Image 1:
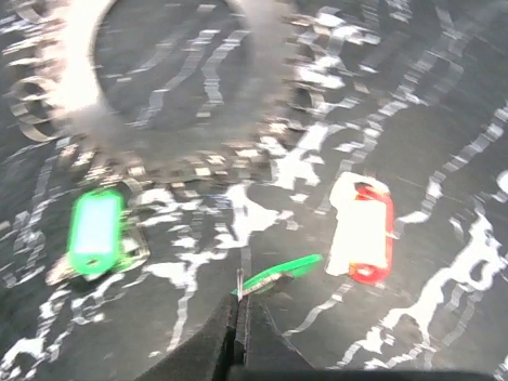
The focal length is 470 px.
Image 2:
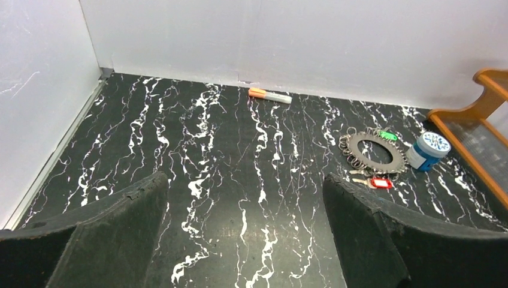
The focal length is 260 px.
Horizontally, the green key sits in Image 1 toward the left.
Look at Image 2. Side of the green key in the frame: right.
